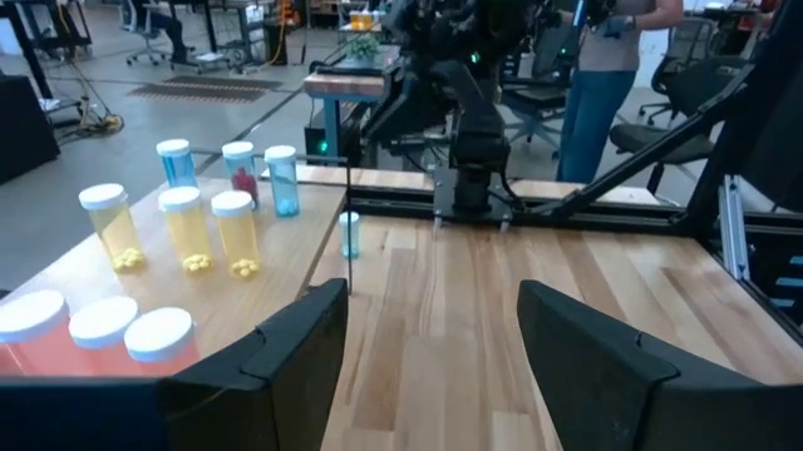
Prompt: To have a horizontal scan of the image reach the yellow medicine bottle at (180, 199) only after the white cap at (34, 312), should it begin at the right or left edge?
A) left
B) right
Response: A)

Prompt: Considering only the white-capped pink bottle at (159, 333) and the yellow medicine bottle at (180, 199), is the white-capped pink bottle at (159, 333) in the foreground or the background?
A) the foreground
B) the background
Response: A)

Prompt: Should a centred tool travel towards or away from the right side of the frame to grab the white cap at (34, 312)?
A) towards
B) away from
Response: B)

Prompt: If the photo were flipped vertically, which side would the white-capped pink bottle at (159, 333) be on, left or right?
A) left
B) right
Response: A)

